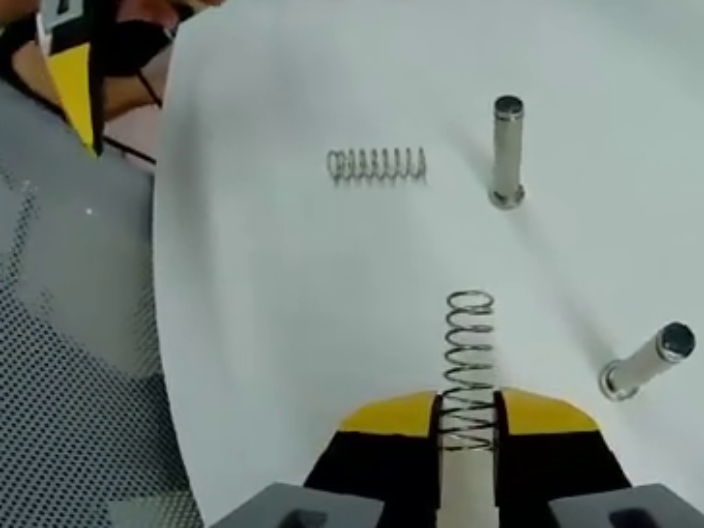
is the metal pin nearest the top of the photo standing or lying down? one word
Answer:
Standing
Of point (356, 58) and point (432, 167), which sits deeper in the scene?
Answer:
point (356, 58)
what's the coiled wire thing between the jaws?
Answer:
A metal spring
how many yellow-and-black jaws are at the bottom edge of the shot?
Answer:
Two
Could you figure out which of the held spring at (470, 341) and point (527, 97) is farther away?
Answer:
point (527, 97)
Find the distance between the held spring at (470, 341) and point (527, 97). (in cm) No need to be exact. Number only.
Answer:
15
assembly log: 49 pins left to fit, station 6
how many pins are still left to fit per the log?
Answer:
49 pins
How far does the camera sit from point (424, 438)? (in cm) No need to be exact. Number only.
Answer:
9
